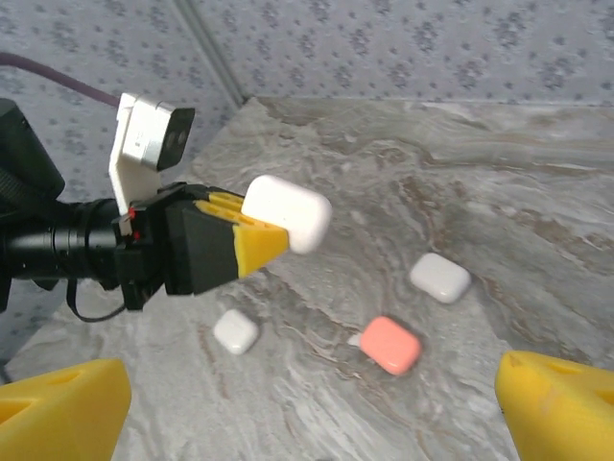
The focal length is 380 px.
<question>How far away does point [237, 177] sit from the point where this was shot, in mm? Leave out the unit.</question>
<answer>692</answer>
<question>Is it the case that point [156, 269] is closer to the camera than point [196, 159]?</question>
<answer>yes</answer>
<question>In this image, which is closer: point [529, 342] or point [599, 69]?</question>
<answer>point [529, 342]</answer>
<question>Now determine: point [265, 125] or point [165, 308], which is farther from the camera?</question>
<answer>point [265, 125]</answer>
<question>Point [265, 125] and point [196, 159]: distance, in mm? Leave out the unit.</question>
<answer>163</answer>
<question>Report the point-to-point distance between point [237, 177] and point [165, 308]. In mm, please. Leave out the unit.</question>
<answer>268</answer>
<question>Using depth, how far is point [529, 342] from point [156, 269], in mm? Leave out the unit.</question>
<answer>330</answer>
